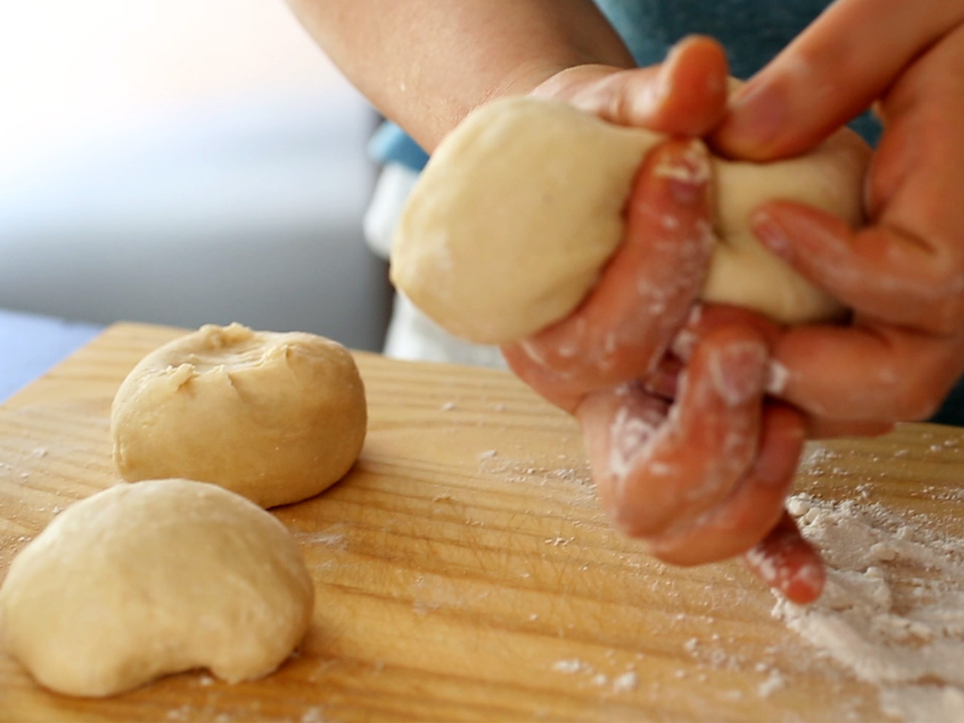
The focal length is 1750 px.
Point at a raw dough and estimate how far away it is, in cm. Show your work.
Position in the image: (568, 220)
Edge pixels: (399, 228), (860, 209)
Span in the image = sqrt((860 - 399)^2 + (228 - 209)^2) = 461 px
Actual span ≈ 15.5 cm
Depth = focal length * actual span / span in the image = 1750 * 15.5 / 461 = 58.8 cm
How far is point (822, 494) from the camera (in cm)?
79.0
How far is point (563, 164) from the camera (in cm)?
57.8
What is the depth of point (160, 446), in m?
0.757
